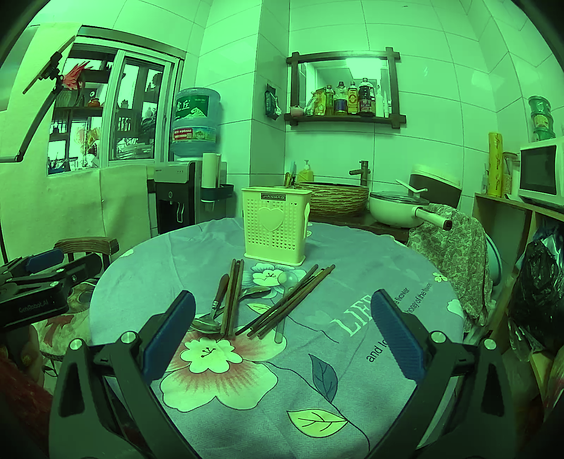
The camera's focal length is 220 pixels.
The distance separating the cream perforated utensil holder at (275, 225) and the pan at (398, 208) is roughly 57.0 centimeters.
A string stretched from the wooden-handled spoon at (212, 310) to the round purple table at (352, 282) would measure 24.8 centimeters.
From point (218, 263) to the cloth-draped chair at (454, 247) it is 87.1 centimeters.
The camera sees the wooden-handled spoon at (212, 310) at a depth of 28.4 centimeters.
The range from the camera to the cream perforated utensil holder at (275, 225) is 45.0 centimeters.
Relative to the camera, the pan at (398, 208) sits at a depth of 76.5 centimeters.
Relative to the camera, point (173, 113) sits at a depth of 110.6 centimeters.
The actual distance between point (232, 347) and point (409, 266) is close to 41.6 centimeters.
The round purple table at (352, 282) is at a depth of 37.5 centimeters.
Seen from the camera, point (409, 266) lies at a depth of 43.6 centimeters.
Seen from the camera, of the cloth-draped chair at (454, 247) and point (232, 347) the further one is the cloth-draped chair at (454, 247).
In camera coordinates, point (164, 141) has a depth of 112.7 centimeters.
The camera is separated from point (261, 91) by 106.0 centimeters.
